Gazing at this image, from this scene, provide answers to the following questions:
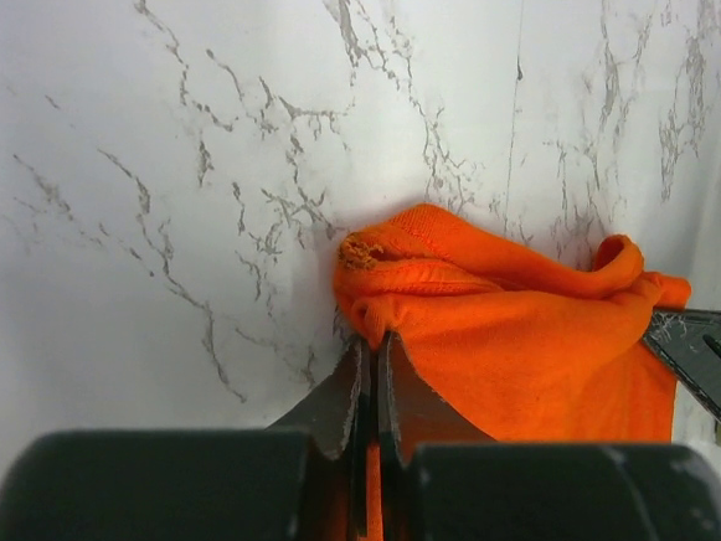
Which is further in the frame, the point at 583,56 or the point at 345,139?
the point at 583,56

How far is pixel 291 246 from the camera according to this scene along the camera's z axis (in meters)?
0.133

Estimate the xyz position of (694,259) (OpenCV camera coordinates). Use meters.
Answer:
(0.230, -0.007, 0.323)

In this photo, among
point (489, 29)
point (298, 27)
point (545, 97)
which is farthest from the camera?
point (545, 97)

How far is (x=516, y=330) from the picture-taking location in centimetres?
16.6

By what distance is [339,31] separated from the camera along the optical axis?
0.432 ft

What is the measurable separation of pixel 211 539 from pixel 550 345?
16.3 cm

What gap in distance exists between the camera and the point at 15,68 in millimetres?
93

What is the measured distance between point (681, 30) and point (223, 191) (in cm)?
26.8

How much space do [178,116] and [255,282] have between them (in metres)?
0.044

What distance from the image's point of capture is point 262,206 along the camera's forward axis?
12.6 cm

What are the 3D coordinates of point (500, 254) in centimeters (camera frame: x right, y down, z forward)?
(4.9, -0.5, 17.0)

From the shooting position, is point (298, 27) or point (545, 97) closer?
point (298, 27)

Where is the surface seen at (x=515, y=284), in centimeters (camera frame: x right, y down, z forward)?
(5.8, 0.5, 17.8)

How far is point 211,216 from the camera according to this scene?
0.391 ft

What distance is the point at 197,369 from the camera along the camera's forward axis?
0.123 m

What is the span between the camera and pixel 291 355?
5.47 inches

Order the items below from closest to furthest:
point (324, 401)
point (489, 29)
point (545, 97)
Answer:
point (324, 401)
point (489, 29)
point (545, 97)

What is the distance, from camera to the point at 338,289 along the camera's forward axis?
0.143 metres

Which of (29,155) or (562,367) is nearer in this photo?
(29,155)

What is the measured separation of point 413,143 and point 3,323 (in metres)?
0.115

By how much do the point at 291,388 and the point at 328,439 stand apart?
71mm

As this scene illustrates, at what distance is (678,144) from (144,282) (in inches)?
11.65
